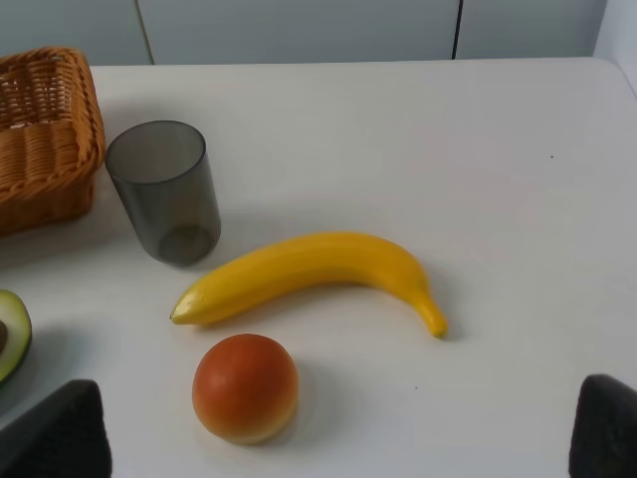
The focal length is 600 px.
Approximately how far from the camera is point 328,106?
615 millimetres

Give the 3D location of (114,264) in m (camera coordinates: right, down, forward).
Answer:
(-0.163, 0.019, 0.484)

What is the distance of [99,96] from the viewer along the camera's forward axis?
2.109 feet

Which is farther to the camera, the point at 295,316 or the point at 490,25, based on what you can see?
the point at 490,25

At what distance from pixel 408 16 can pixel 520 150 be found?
225mm

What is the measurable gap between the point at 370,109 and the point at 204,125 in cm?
16.7

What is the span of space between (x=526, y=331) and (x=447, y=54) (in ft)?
1.291

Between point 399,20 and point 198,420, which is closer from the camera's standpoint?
point 198,420

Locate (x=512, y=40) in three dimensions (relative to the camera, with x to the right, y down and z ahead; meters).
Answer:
(0.220, -0.230, 0.704)

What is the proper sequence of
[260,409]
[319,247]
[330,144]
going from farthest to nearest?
[330,144]
[319,247]
[260,409]

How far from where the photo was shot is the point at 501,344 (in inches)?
17.04

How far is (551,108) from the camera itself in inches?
23.89

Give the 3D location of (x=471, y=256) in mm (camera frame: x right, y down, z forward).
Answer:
(120, 13, 485)

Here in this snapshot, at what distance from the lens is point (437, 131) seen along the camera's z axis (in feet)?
1.920

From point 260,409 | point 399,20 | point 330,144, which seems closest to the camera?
point 260,409

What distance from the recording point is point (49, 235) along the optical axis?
1.655 feet

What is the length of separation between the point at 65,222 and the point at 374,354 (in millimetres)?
283

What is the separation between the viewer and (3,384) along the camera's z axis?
1.334 feet

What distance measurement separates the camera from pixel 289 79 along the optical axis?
0.649m

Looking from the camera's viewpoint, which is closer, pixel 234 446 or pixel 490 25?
pixel 234 446

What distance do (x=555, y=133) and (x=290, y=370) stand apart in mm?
366

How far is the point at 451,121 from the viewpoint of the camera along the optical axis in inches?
23.43

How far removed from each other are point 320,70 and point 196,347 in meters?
0.357
